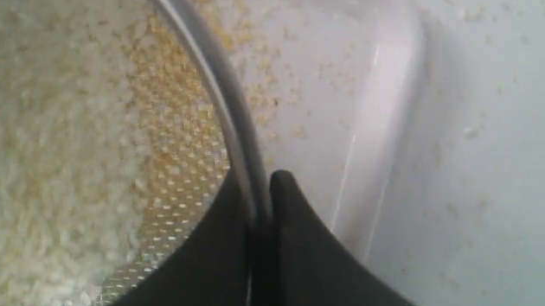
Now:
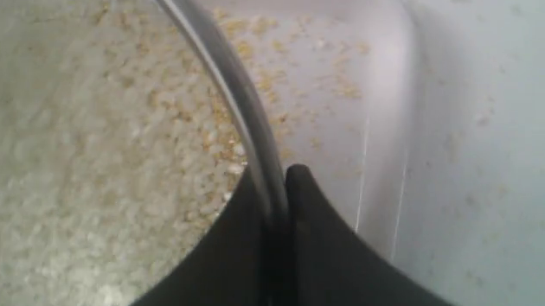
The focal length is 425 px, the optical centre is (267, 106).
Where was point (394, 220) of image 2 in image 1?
[373, 217]
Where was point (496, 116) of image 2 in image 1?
[486, 123]
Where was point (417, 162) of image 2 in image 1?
[401, 162]
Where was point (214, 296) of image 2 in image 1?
on the gripper
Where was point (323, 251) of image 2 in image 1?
on the gripper
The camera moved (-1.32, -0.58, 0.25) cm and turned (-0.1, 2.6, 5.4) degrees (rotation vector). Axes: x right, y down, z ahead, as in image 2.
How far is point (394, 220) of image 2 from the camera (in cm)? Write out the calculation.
Match in image 1: (373, 217)
Lens distortion: small
Corrected for the turn = (373, 217) rotated by (0.1, -2.6, -5.4) degrees = (362, 206)
Parallax in x = 362 - 394 = -32 px
Pixels from centre = 362 - 267 = 95 px
Depth = (focal length * move right - pixels from centre * move ahead) / parallax = (425 * (-1.32) - 95 * 0.25) / (-32) = (-561 - 23.75) / (-32) = -584.75 / (-32) = 18.3 cm
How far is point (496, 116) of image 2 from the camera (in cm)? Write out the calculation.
Match in image 1: (486, 123)
Lens distortion: small
Corrected for the turn = (486, 123) rotated by (0.1, -2.6, -5.4) degrees = (463, 103)
Parallax in x = 463 - 496 = -33 px
Pixels from centre = 463 - 267 = 196 px
Depth = (focal length * move right - pixels from centre * move ahead) / parallax = (425 * (-1.32) - 196 * 0.25) / (-33) = (-561 - 49) / (-33) = -610 / (-33) = 18.5 cm
